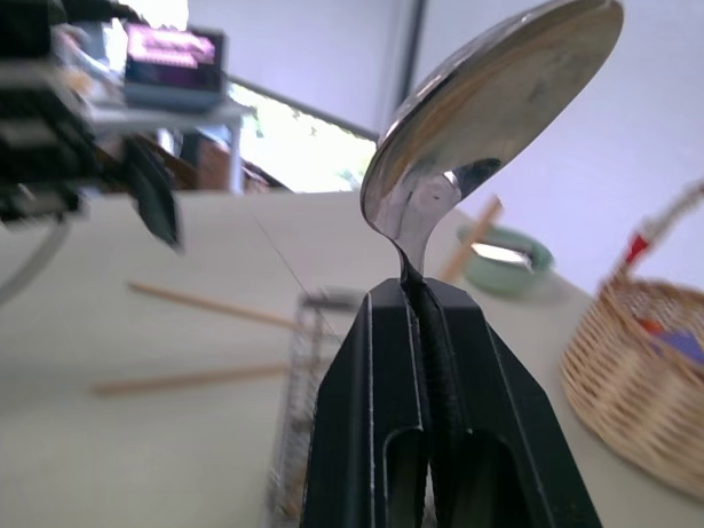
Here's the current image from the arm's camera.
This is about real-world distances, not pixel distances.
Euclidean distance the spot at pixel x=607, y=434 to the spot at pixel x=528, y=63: 37.5 cm
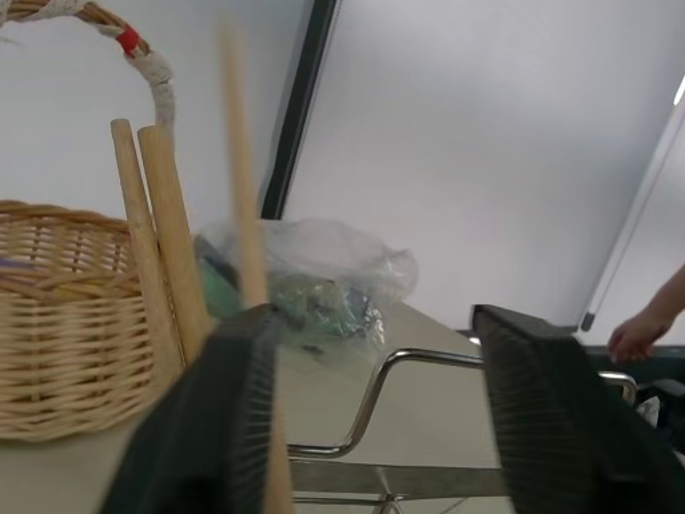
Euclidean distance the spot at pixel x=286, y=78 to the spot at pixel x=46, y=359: 68.5 cm
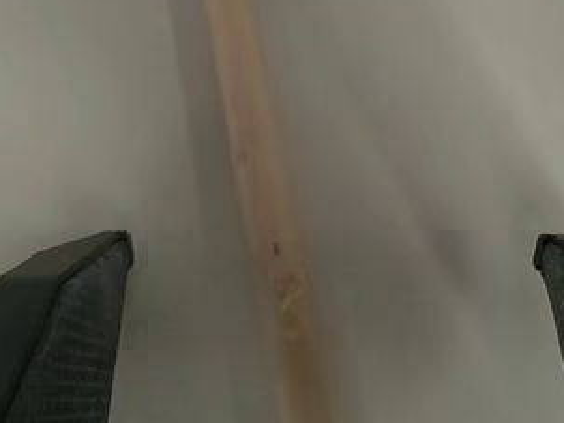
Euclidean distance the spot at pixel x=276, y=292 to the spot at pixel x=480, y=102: 4.3 cm
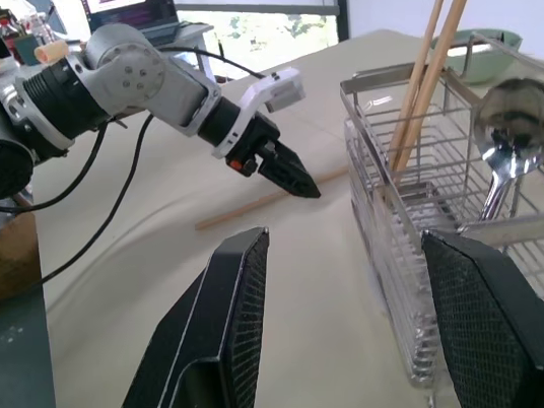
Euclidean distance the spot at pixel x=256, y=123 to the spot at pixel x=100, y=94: 13.6 cm
